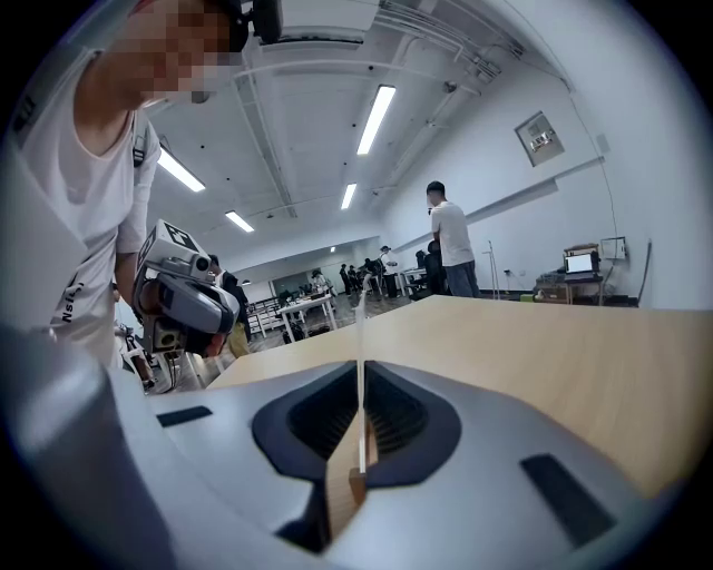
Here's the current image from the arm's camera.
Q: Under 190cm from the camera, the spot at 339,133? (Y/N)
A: N
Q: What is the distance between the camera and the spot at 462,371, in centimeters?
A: 26.4cm
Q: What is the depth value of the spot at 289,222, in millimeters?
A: 5170mm
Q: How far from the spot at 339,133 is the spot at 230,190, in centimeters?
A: 274.0cm
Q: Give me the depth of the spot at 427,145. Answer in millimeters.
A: 2653mm
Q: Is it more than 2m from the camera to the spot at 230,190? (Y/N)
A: Y
